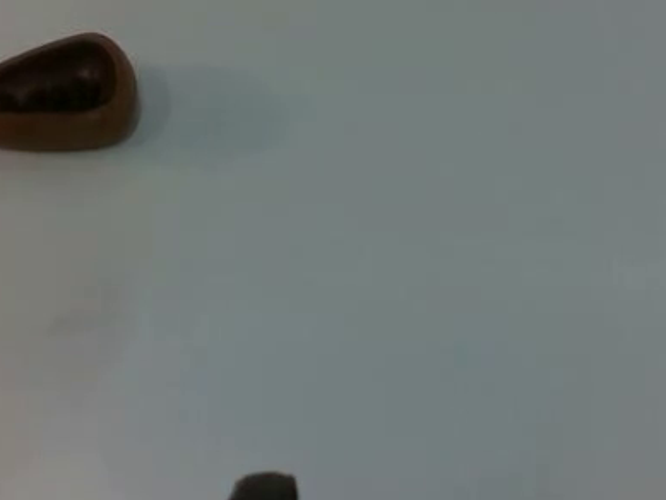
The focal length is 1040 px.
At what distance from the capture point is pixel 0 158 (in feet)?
1.850

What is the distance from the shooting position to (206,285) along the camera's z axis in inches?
19.67

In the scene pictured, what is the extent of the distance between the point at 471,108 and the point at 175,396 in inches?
9.21

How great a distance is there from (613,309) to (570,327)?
0.077ft

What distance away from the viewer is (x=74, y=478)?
0.434 metres

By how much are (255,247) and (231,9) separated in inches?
7.73

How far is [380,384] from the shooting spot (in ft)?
1.502

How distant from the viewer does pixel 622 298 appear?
483 mm

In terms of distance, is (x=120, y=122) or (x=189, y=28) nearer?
(x=120, y=122)

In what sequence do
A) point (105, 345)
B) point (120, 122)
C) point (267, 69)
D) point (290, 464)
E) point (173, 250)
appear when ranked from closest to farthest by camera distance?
point (290, 464) < point (105, 345) < point (173, 250) < point (120, 122) < point (267, 69)

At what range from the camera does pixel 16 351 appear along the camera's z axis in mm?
479

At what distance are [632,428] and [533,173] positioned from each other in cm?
15.5

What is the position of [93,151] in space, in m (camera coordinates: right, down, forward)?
(-0.129, -0.053, 0.564)

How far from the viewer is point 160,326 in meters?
0.485

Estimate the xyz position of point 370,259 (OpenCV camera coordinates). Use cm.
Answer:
(1.8, 0.5, 50.5)

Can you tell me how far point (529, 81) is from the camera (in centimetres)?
58.7

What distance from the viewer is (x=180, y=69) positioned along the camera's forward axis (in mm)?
607

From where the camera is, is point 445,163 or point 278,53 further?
point 278,53

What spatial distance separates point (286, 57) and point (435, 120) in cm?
10.2

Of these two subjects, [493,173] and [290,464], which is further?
[493,173]

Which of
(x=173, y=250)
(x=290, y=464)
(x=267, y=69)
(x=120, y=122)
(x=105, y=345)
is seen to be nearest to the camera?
(x=290, y=464)

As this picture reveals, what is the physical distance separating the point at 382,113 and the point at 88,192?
164mm

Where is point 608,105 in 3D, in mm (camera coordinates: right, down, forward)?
(151, -79, 571)
